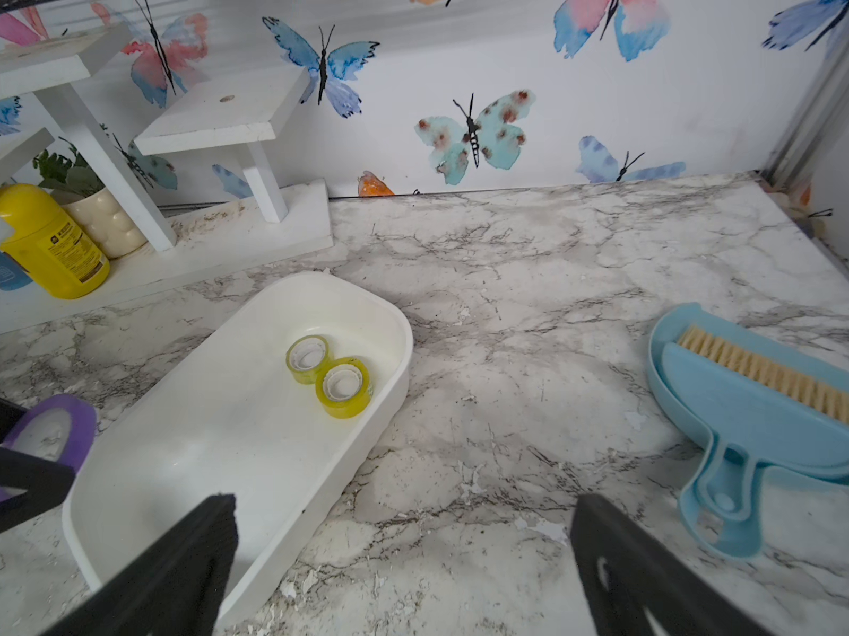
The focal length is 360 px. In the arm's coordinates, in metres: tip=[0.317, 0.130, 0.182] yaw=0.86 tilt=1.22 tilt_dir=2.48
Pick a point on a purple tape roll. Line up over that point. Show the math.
Purple tape roll: at (81, 414)
Spot straight below the gripper: (436, 608)
Gap right in the picture ≈ -0.164 m
Gap up in the picture ≈ 0.059 m
Picture right, in the arm's axes = (cos(yaw), sin(yaw)) = (cos(0.86), sin(0.86)) = (0.652, 0.758)
Picture up, in the arm's axes = (-sin(yaw), cos(yaw)) = (-0.758, 0.652)
Move = gap right × picture right + gap up × picture up = -0.164 × (0.652, 0.758) + 0.059 × (-0.758, 0.652) = (-0.152, -0.086) m
New position = tip + move = (0.317, 0.130) + (-0.152, -0.086) = (0.165, 0.044) m
Distance to move = √((-0.152)² + (-0.086)²) = 0.175 m
Lined up to begin with (within 0.02 m)? 0.175 ≥ 0.02, so no
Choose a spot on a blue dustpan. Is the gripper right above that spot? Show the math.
Blue dustpan: at (722, 478)
Spot straight below the gripper: (436, 608)
Gap right in the picture ≈ 0.179 m
Gap up in the picture ≈ 0.054 m
Picture right, in the arm's axes = (cos(yaw), sin(yaw)) = (cos(0.86), sin(0.86)) = (0.652, 0.758)
Picture up, in the arm's axes = (-sin(yaw), cos(yaw)) = (-0.758, 0.652)
Move = gap right × picture right + gap up × picture up = 0.179 × (0.652, 0.758) + 0.054 × (-0.758, 0.652) = (0.076, 0.171) m
New position = tip + move = (0.317, 0.130) + (0.076, 0.171) = (0.393, 0.301) m
Distance to move = √(0.076² + 0.171²) = 0.187 m
Lined up (within 0.02 m)? 0.187 ≥ 0.02, so no
